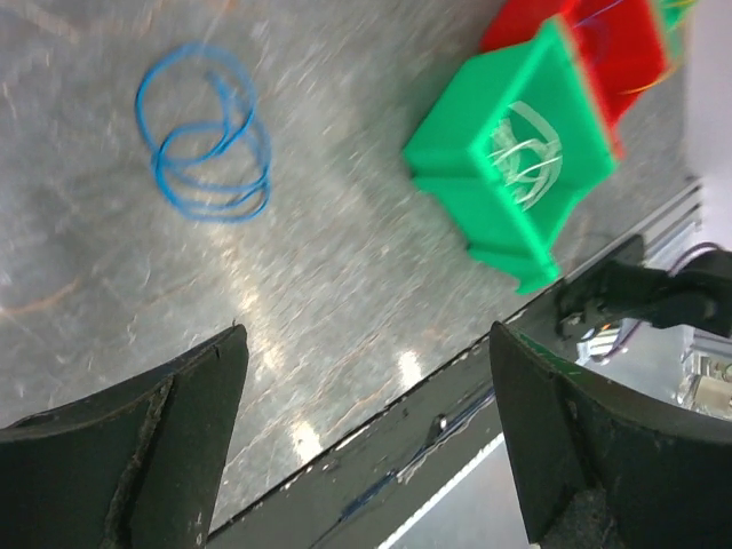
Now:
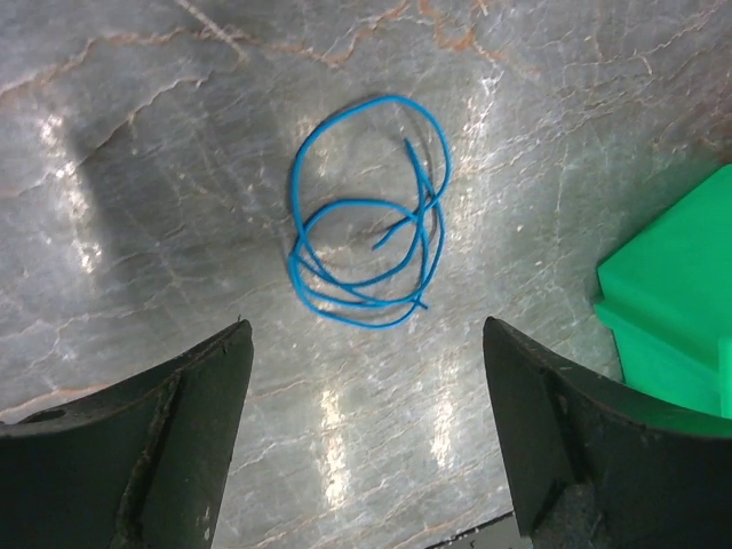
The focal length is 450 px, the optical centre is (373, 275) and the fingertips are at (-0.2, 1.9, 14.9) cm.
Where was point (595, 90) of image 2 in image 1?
[341, 23]
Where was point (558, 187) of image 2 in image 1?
[344, 95]
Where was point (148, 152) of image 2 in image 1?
[25, 113]
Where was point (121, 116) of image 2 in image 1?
out of view
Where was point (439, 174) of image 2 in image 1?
[248, 99]
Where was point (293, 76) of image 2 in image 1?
[115, 43]
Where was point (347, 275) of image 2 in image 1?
[205, 184]
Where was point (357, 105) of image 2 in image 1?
[169, 58]
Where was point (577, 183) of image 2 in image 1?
[357, 91]
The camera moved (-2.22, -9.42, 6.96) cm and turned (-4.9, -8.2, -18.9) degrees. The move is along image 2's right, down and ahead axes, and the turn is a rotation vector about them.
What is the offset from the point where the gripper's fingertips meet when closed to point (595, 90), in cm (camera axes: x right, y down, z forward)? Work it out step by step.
Same point in image 1: (341, 23)
Lens distortion: small
Without the rotation = (341, 23) rotated by (4.9, 8.2, 18.9) degrees = (500, -19)
Disparity in y = -19 - 90 = -109 px
Pixels from centre = -19 - 275 = -294 px
Depth = (focal length * move down - pixels from centre * move ahead) / disparity = (450 * (-9.42) - (-294) * 6.96) / (-109) = (-4239 - (-2046.24)) / (-109) = -2192.76 / (-109) = 20.1 cm
Right of the camera ~ 10.1 cm
Down from the camera ~ -8.4 cm
From the fingertips = (right, down, depth) - fingertips = (10.1, -8.4, 20.1) - (-0.2, 1.9, 14.9) = (10.3, -10.3, 5.2) cm
If I closed now, would that point be between the fingertips? no
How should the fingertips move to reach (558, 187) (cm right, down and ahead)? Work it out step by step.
Same point in image 1: (344, 95)
Lens distortion: small
Without the rotation = (344, 95) rotated by (4.9, 8.2, 18.9) degrees = (477, 58)
Disparity in y = 58 - 187 = -129 px
Pixels from centre = 58 - 275 = -217 px
Depth = (focal length * move down - pixels from centre * move ahead) / disparity = (450 * (-9.42) - (-217) * 6.96) / (-129) = (-4239 - (-1510.32)) / (-129) = -2728.68 / (-129) = 21.2 cm
Right of the camera = (x - centre x) * depth / focal length = (558 - 373) * 21.2 / 450 = 8.7 cm
Down from the camera = (y - centre y) * depth / focal length = (187 - 275) * 21.2 / 450 = -4.1 cm
From the fingertips = (right, down, depth) - fingertips = (8.7, -4.1, 21.2) - (-0.2, 1.9, 14.9) = (8.9, -6.0, 6.3) cm
If I closed now, would that point be between the fingertips? no
